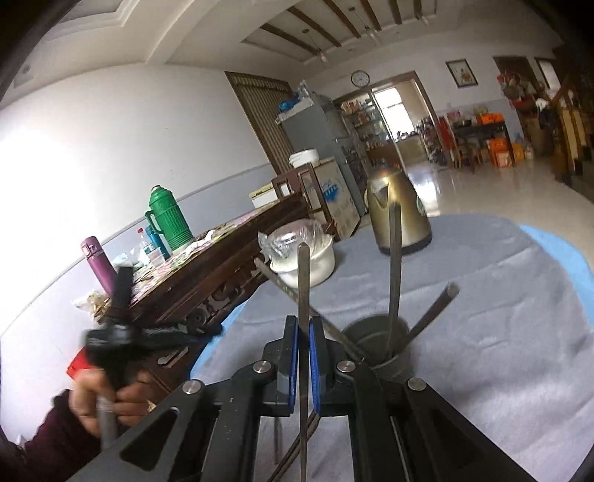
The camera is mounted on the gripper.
Do you think the gold kettle at 411,217 or the spot at 214,119 is closer to the camera?
The gold kettle at 411,217.
distance the flat metal utensil at 303,281 and the gold kettle at 411,217
44.7 centimeters.
how far is it the spot at 348,68 to the holder cup at 378,345
482.6 centimeters.
Need the farther of the spot at 376,258 and the flat metal utensil at 303,281 from the camera.
The spot at 376,258.
How far into the scene is the spot at 408,238, counting from the camera?
49.3 centimeters.
Less than 50 centimeters between the lens and the holder cup at 378,345?
Yes.
